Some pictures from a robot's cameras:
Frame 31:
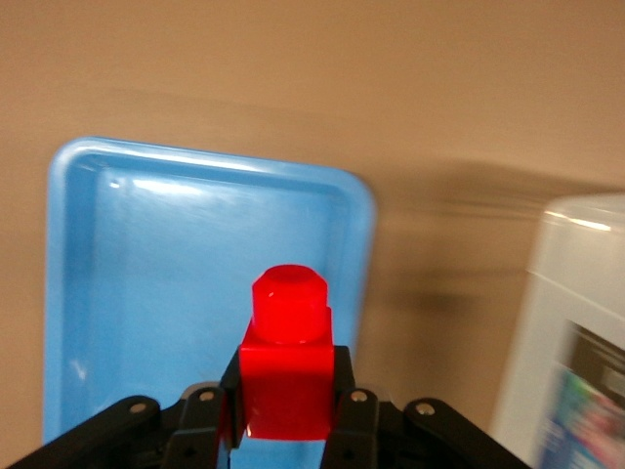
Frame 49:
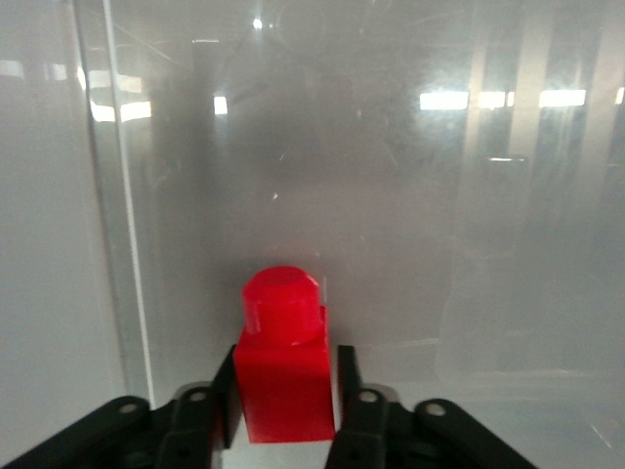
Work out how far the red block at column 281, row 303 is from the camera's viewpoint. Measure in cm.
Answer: 11.8 cm
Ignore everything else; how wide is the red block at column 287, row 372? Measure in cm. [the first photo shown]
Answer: 3.1 cm
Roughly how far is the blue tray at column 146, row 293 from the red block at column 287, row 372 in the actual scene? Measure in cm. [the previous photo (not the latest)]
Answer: 26.6 cm
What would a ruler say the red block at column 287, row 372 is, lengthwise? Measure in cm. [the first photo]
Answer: 5.8 cm
